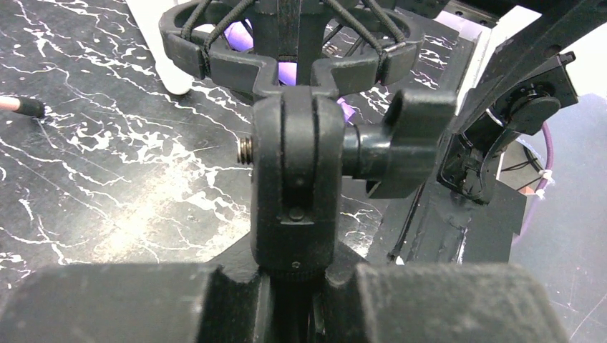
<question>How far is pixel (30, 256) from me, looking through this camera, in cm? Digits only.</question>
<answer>27.7</answer>
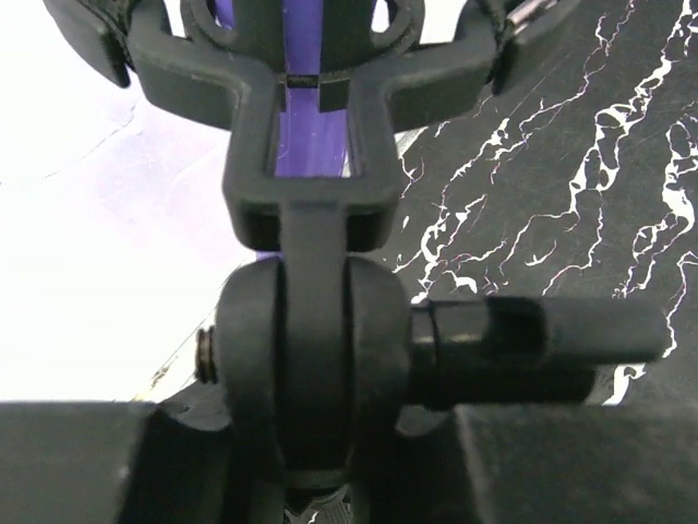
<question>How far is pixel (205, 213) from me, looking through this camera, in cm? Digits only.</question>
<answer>31.6</answer>
